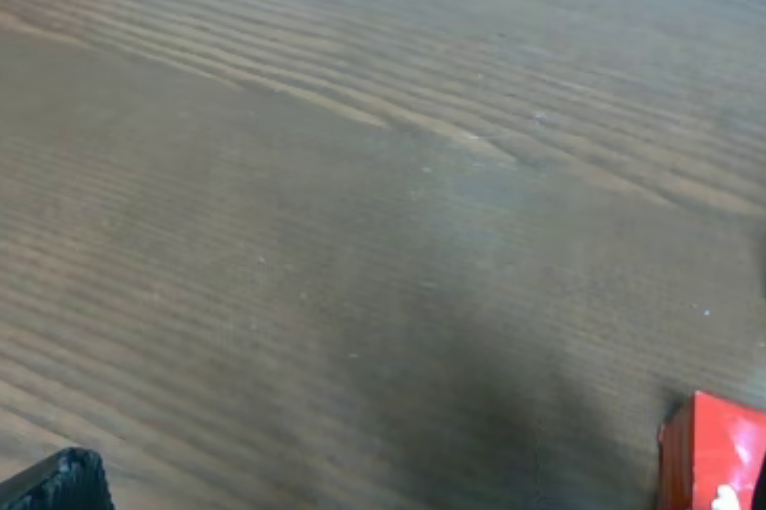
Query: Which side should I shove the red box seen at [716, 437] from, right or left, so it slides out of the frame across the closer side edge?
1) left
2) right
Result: 1) left
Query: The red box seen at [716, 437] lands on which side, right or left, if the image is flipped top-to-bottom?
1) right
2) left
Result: 1) right
